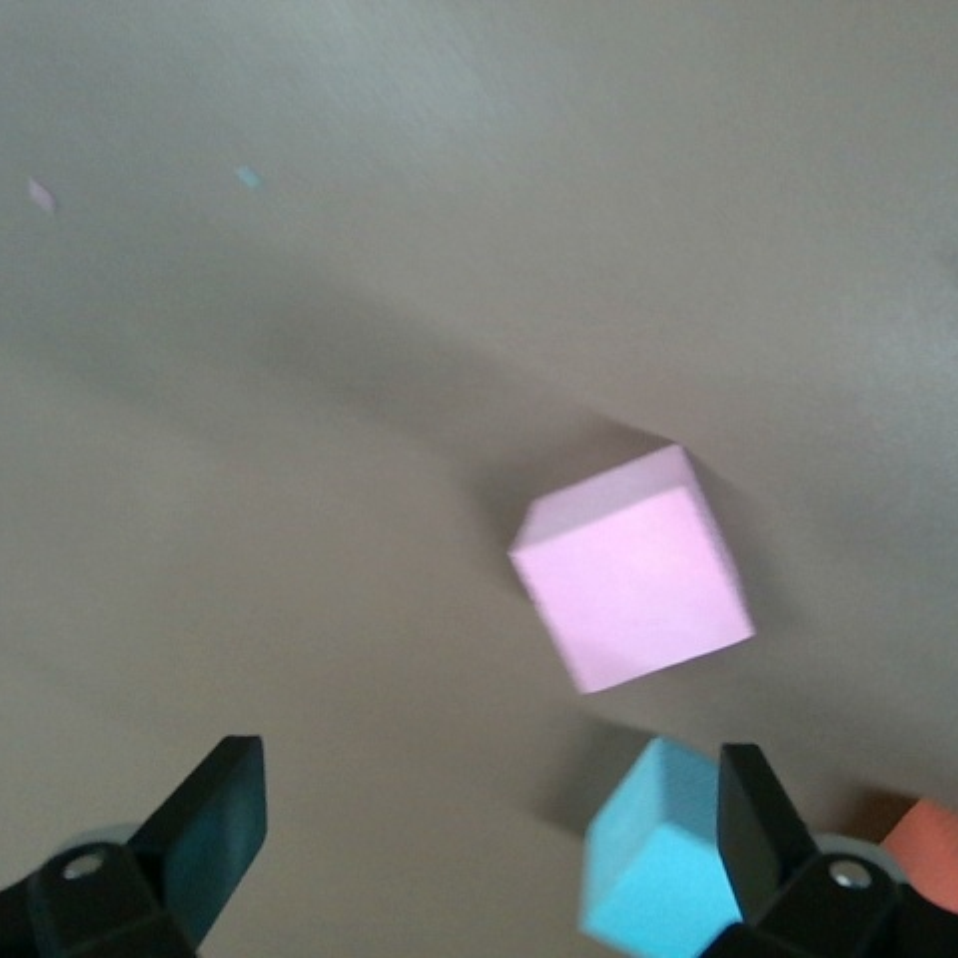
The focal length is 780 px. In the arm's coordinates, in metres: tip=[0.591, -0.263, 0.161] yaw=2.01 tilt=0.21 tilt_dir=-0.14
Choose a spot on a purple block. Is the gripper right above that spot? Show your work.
Purple block: at (621, 559)
Going straight down, the gripper lands at: (546, 585)
Gap right in the picture ≈ 0.026 m
Gap up in the picture ≈ 0.010 m
Picture right, in the arm's axes = (cos(yaw), sin(yaw)) = (cos(2.01), sin(2.01)) = (-0.425, 0.905)
Picture up, in the arm's axes = (-sin(yaw), cos(yaw)) = (-0.905, -0.425)
Move = gap right × picture right + gap up × picture up = 0.026 × (-0.425, 0.905) + 0.010 × (-0.905, -0.425) = (-0.020, 0.019) m
Goal = tip + move = (0.591, -0.263) + (-0.020, 0.019) = (0.571, -0.244) m
Distance to move = √((-0.020)² + 0.019²) = 0.028 m
Lined up (within 0.02 m)? 0.028 ≥ 0.02, so no
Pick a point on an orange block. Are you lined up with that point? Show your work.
Orange block: at (949, 857)
Going straight down, the gripper lands at: (546, 585)
Gap right in the picture ≈ 0.157 m
Gap up in the picture ≈ -0.126 m
Picture right, in the arm's axes = (cos(yaw), sin(yaw)) = (cos(2.01), sin(2.01)) = (-0.425, 0.905)
Picture up, in the arm's axes = (-sin(yaw), cos(yaw)) = (-0.905, -0.425)
Move = gap right × picture right + gap up × picture up = 0.157 × (-0.425, 0.905) + (-0.126) × (-0.905, -0.425) = (0.047, 0.196) m
Goal = tip + move = (0.591, -0.263) + (0.047, 0.196) = (0.638, -0.067) m
Distance to move = √(0.047² + 0.196²) = 0.202 m
Lined up (within 0.02 m)? 0.202 ≥ 0.02, so no
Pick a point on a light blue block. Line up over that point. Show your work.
Light blue block: at (657, 887)
Going straight down, the gripper lands at: (546, 585)
Gap right in the picture ≈ 0.040 m
Gap up in the picture ≈ -0.129 m
Picture right, in the arm's axes = (cos(yaw), sin(yaw)) = (cos(2.01), sin(2.01)) = (-0.425, 0.905)
Picture up, in the arm's axes = (-sin(yaw), cos(yaw)) = (-0.905, -0.425)
Move = gap right × picture right + gap up × picture up = 0.040 × (-0.425, 0.905) + (-0.129) × (-0.905, -0.425) = (0.100, 0.091) m
Goal = tip + move = (0.591, -0.263) + (0.100, 0.091) = (0.691, -0.172) m
Distance to move = √(0.100² + 0.091²) = 0.135 m
Lined up already (within 0.02 m)? 0.135 ≥ 0.02, so no
